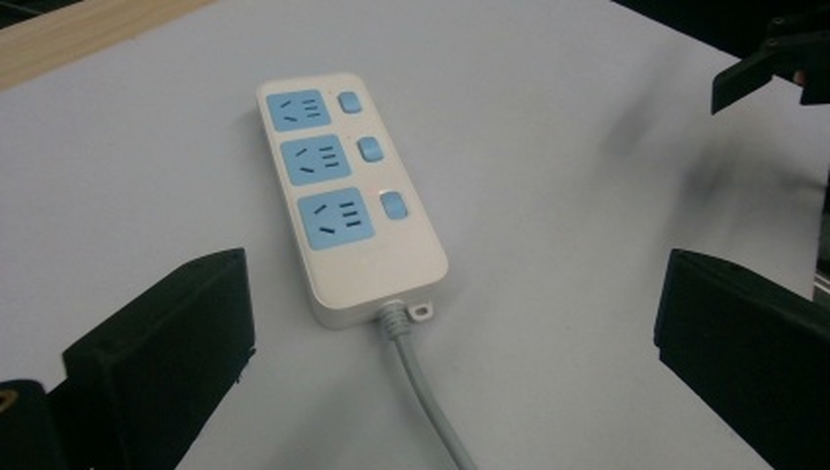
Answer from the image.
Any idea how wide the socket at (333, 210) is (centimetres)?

3.3 centimetres

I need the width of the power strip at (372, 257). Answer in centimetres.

6.9 centimetres

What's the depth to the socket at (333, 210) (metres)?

0.228 metres

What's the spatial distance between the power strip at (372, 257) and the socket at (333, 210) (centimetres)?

3.5 centimetres

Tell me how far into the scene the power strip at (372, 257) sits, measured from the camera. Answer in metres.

0.217 metres

